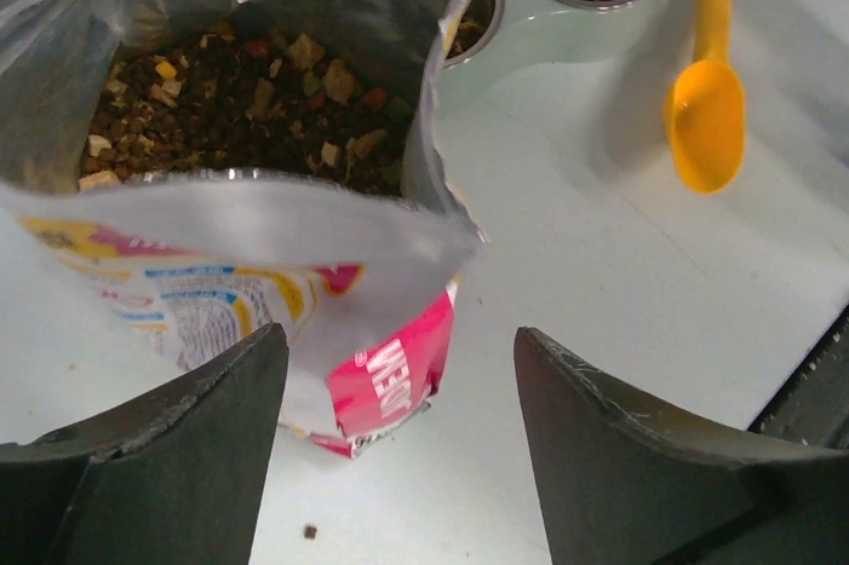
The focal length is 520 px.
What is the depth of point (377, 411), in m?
0.276
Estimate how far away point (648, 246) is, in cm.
43.3
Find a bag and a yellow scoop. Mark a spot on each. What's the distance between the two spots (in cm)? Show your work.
Bag: at (216, 253), depth ≈ 15.5 cm
Yellow scoop: at (704, 104), depth ≈ 43.8 cm
Gap in the image plane ≈ 34.0 cm
Depth gap = 43.8 - 15.5 = 28.3 cm
Distance = √(gap in the image plane² + depth gap²) = √(34.0² + 28.3²) = 44.2 cm
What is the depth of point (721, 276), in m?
0.430
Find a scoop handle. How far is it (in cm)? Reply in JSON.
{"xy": [715, 13], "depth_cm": 44.4}
